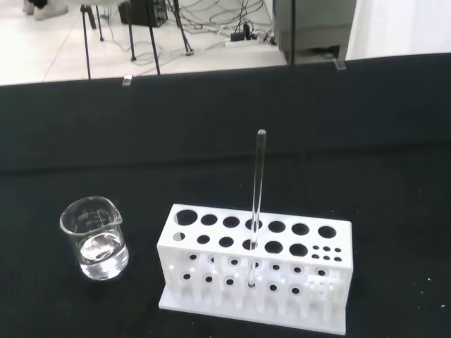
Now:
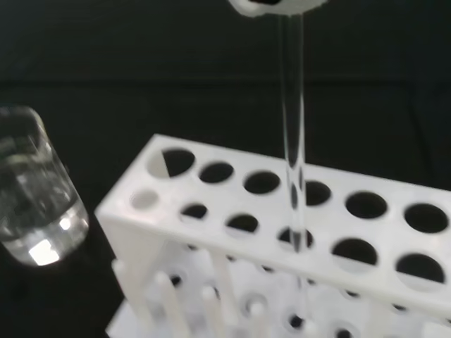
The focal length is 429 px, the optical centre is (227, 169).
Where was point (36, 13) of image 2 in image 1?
[32, 110]
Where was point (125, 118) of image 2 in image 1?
[129, 188]
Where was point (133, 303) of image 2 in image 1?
[173, 286]
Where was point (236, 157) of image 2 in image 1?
[217, 211]
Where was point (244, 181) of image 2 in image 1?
[223, 222]
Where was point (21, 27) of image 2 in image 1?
[25, 123]
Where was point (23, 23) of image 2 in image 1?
[25, 120]
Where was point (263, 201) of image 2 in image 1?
[233, 230]
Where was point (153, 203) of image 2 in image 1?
[183, 237]
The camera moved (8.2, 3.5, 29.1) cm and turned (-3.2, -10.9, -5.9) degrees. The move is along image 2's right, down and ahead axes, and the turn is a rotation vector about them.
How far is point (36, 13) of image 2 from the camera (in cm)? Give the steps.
Same point in image 1: (32, 110)
Lens distortion: small
With the camera's turn undone = (32, 110) rotated by (3.2, 10.9, 5.9) degrees = (130, 75)
Shift in x = 130 − 36 = 94 px
Pixels from centre = 130 − 227 = -97 px
Depth = (focal length × move right − pixels from centre × move ahead) ÷ shift = (429 × 8.2 − (-97) × 29.1) ÷ 94 = (3517.8 − (-2822.7)) ÷ 94 = 6340.5 ÷ 94 = 67.5 cm
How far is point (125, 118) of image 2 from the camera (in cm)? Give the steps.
Same point in image 1: (129, 188)
Lens distortion: small
With the camera's turn undone = (129, 188) rotated by (3.2, 10.9, 5.9) degrees = (212, 158)
Shift in x = 212 − 125 = 87 px
Pixels from centre = 212 − 227 = -15 px
Depth = (focal length × move right − pixels from centre × move ahead) ÷ shift = (429 × 8.2 − (-15) × 29.1) ÷ 87 = (3517.8 − (-436.5)) ÷ 87 = 3954.3 ÷ 87 = 45.5 cm
